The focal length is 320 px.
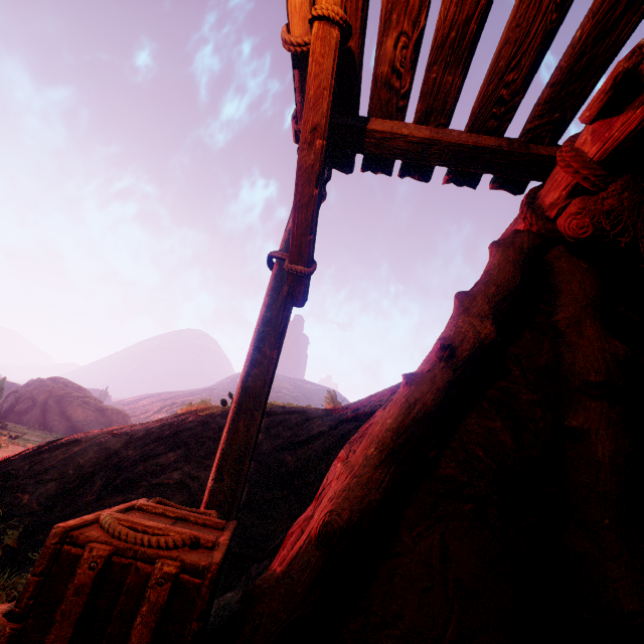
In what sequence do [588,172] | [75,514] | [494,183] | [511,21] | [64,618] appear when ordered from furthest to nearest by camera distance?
[75,514] → [494,183] → [588,172] → [511,21] → [64,618]

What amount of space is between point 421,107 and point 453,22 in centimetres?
58

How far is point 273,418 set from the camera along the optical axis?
530cm

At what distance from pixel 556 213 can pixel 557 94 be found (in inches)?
34.7

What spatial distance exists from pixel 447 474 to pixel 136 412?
237 ft

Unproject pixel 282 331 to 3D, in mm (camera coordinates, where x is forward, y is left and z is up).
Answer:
(2775, 343, -82)

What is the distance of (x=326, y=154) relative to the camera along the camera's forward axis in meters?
2.54

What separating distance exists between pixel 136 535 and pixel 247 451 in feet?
3.68

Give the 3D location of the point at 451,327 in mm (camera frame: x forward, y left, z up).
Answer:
(2678, -1075, -46)

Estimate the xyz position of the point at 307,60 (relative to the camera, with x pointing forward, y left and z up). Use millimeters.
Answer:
(2367, 107, 1920)

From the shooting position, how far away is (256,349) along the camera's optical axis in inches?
107

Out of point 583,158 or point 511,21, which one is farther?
point 583,158

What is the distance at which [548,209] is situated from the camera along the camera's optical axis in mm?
2789

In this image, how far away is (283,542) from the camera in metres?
2.62

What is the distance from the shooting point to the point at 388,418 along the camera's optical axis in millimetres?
2322

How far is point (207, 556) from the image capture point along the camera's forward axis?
1.41m

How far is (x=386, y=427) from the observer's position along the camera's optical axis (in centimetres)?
227

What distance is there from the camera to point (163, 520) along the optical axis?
183cm

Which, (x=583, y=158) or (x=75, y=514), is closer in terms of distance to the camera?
(x=583, y=158)

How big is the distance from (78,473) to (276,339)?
365 centimetres

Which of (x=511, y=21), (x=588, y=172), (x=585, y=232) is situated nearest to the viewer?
(x=511, y=21)

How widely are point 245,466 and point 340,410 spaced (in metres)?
3.37

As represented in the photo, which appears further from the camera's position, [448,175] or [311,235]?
[448,175]
